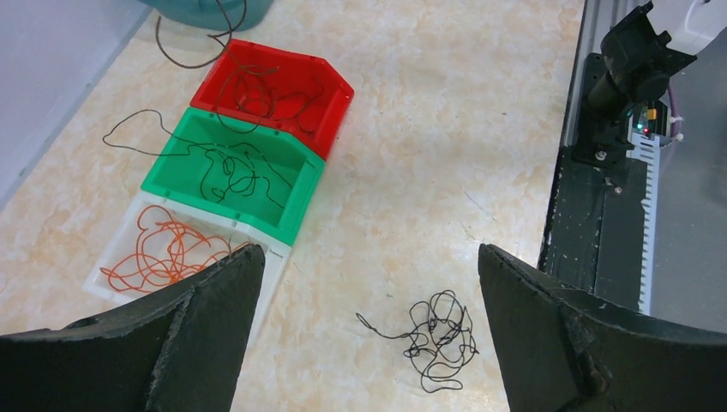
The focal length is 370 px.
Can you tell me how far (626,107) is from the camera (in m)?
0.487

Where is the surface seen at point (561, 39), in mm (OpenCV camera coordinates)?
(314, -270, 598)

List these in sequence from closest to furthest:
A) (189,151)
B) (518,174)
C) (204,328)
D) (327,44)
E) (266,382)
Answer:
1. (204,328)
2. (266,382)
3. (189,151)
4. (518,174)
5. (327,44)

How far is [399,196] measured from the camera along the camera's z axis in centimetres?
50.2

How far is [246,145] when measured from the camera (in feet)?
1.590

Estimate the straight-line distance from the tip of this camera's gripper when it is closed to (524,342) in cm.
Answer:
6.6

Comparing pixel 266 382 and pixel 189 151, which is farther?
pixel 189 151

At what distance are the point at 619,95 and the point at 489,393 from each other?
1.335 ft

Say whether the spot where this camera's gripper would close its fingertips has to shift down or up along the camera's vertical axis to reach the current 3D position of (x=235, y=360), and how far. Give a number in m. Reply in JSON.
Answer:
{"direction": "down", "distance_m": 0.031}

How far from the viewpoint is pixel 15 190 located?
0.514 metres

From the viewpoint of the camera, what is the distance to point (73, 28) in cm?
55.6

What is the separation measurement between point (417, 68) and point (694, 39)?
13.12 inches

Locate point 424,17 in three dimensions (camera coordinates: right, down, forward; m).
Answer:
(0.093, -0.316, 0.619)

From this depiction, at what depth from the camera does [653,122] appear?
0.535 metres

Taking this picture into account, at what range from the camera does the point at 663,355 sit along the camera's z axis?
54 mm

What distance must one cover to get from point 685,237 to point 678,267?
0.145 ft

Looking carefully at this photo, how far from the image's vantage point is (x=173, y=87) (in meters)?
0.573

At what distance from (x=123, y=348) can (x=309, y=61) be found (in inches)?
18.82

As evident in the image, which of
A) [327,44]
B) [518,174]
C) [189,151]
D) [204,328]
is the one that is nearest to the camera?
[204,328]

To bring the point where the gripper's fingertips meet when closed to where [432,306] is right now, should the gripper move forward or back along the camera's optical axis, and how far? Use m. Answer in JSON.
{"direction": "forward", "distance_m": 0.299}

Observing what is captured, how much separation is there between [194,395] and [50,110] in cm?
66.8

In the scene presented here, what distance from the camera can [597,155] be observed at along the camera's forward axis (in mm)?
506

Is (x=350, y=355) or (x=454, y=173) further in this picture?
(x=454, y=173)

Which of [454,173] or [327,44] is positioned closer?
[454,173]

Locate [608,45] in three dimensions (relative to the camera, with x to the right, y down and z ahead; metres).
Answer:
(0.293, -0.196, 0.450)

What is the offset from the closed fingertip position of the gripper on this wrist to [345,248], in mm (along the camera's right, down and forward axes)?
(-30, 35, 327)

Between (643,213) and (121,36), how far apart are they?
2.765 feet
